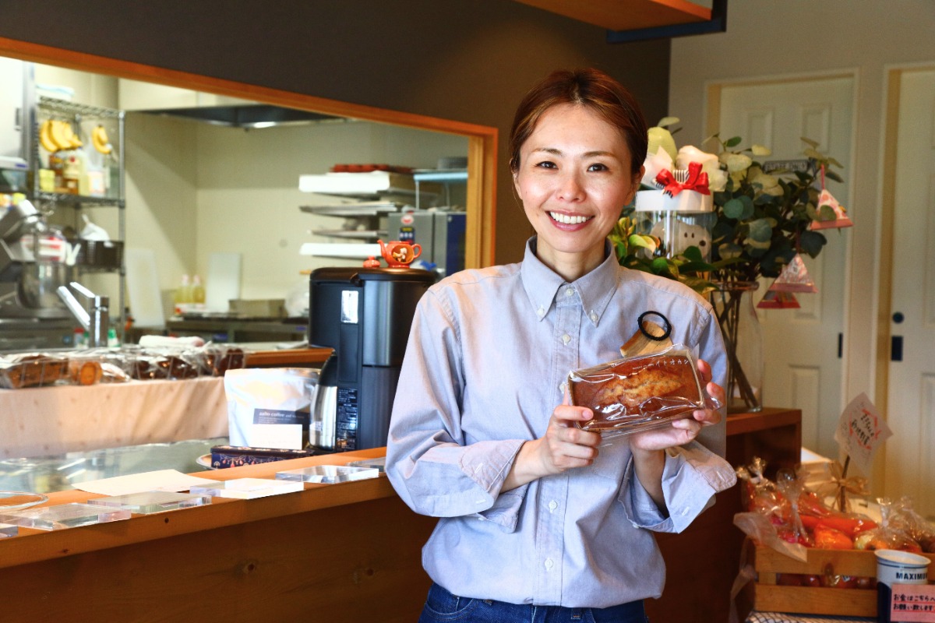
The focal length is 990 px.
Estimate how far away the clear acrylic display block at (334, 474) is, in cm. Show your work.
Endpoints: (275, 474), (379, 474)
True span ≈ 15.9 cm
Span in pixels = 379 - 275 = 104 px
Distance from the camera = focal length × true span / span in pixels = 990 × 15.9 / 104 = 151.4 cm
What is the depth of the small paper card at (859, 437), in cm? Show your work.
Endpoints: (874, 406), (843, 454)
True span ≈ 13.2 cm
Span in pixels = √((874 - 843)² + (454 - 406)²) = 57 px
Distance from the camera = focal length × true span / span in pixels = 990 × 13.2 / 57 = 229.3 cm
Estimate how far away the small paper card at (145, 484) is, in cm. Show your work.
Endpoints: (79, 489), (217, 480)
True span ≈ 19.7 cm
Span in pixels = √((217 - 79)² + (489 - 480)²) = 138 px
Distance from the camera = focal length × true span / span in pixels = 990 × 19.7 / 138 = 141.3 cm
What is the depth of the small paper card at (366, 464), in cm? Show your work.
Endpoints: (347, 464), (384, 464)
True span ≈ 6.1 cm
Span in pixels = 384 - 347 = 37 px
Distance from the camera = focal length × true span / span in pixels = 990 × 6.1 / 37 = 163.2 cm
